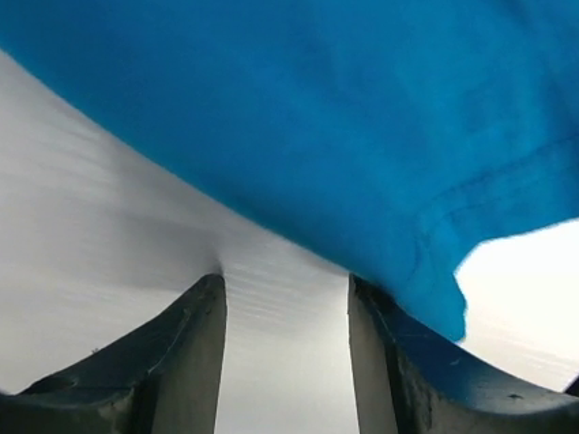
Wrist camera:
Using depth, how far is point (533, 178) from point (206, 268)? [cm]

Roughly 8.7 cm.

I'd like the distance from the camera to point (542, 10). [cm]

Roughly 11.3 cm.

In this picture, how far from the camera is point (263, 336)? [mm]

Roughly 163 mm.

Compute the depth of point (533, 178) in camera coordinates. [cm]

Roughly 13.0 cm.

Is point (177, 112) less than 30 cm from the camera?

Yes.

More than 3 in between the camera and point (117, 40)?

Yes.

